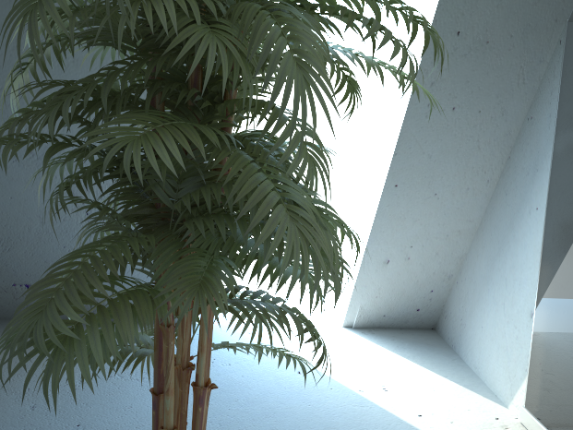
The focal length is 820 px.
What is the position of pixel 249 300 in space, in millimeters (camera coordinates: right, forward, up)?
(-74, 1669, -172)

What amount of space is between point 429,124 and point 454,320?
1050 millimetres

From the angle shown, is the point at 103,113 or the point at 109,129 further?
the point at 103,113

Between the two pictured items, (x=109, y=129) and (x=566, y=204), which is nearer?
(x=109, y=129)

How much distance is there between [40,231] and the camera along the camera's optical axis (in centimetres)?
318

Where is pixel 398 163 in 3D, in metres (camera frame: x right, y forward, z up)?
(0.41, 3.02, 0.19)

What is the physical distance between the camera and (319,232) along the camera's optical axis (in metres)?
1.30

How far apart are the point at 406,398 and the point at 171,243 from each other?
1.68 meters

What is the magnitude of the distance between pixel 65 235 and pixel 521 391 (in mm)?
1789

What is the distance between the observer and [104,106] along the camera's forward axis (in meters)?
1.48

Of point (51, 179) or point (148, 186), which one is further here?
point (51, 179)

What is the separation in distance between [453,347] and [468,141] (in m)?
1.03

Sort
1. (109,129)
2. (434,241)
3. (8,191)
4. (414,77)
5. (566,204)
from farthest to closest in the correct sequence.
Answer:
(434,241) > (8,191) > (566,204) > (414,77) > (109,129)

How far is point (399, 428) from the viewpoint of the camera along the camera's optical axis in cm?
272

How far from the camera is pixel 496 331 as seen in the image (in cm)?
307

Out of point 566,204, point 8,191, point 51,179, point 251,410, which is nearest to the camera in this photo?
point 51,179

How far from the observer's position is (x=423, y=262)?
3.45 m

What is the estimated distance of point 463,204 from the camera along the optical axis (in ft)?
10.5

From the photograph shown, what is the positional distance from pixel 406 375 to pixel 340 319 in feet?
2.09

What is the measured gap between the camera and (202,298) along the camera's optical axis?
1.34 meters

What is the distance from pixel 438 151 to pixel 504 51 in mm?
475

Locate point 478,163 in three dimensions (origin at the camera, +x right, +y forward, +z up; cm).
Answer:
(72, 304, 19)

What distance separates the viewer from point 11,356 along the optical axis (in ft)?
4.29
